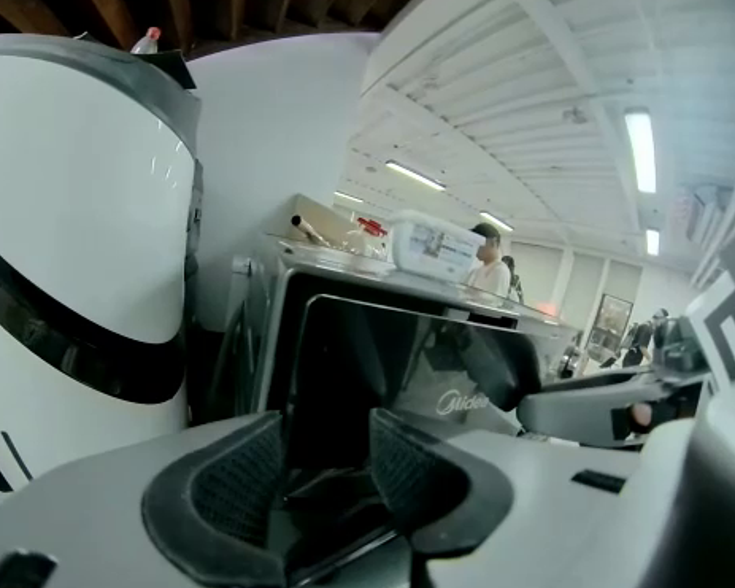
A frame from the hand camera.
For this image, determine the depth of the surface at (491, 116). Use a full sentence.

The z-distance from the camera to the surface at (491, 116) is 212.2 cm.

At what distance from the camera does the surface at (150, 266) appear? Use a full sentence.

The distance from the camera to the surface at (150, 266) is 22.2 cm.

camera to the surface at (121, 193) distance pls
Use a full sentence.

The range from the camera to the surface at (121, 193) is 16.3 cm.

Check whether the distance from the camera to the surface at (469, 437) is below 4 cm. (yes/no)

No

